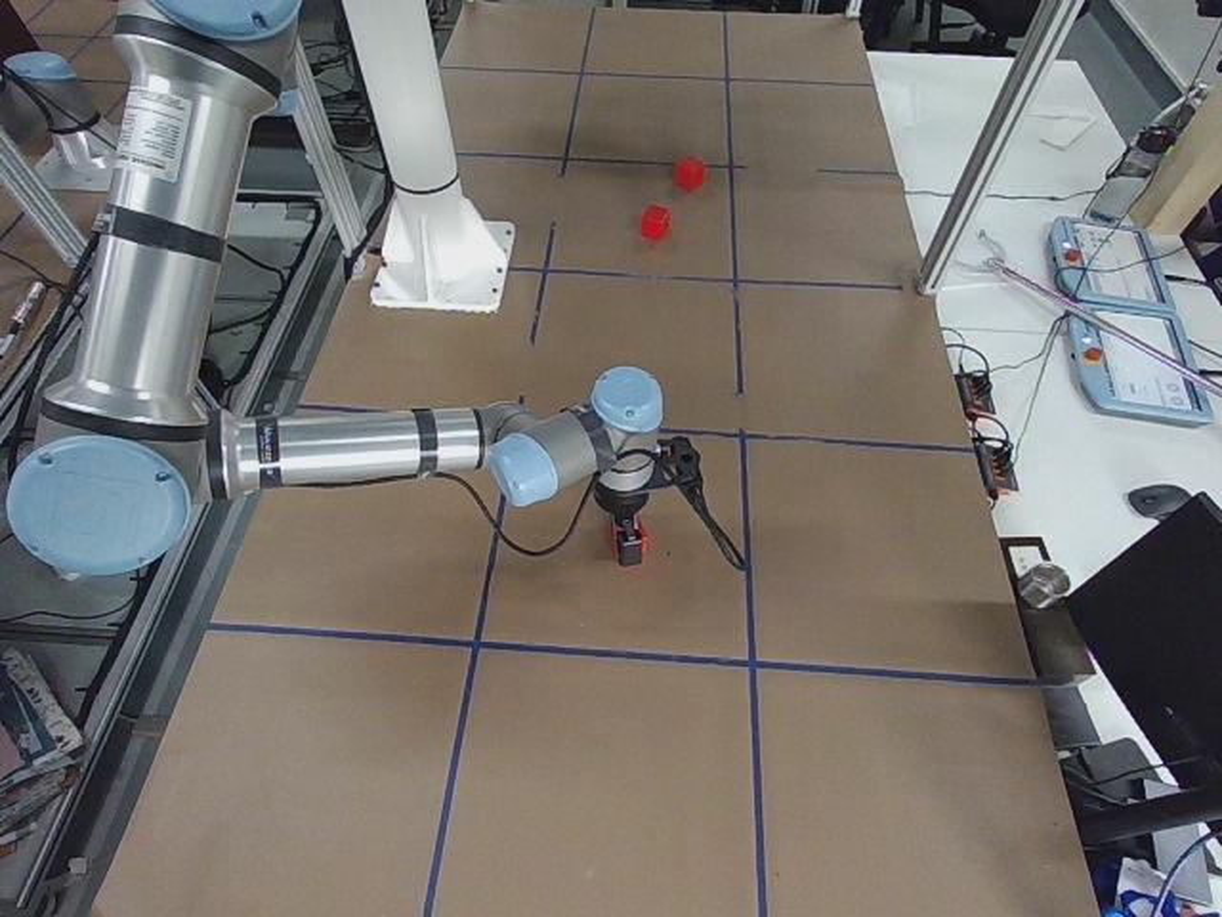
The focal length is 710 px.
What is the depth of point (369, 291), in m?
1.441
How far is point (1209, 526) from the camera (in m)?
0.764
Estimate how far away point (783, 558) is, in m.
1.101
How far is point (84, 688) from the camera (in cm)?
170.0
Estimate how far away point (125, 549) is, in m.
0.553
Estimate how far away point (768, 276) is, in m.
1.473
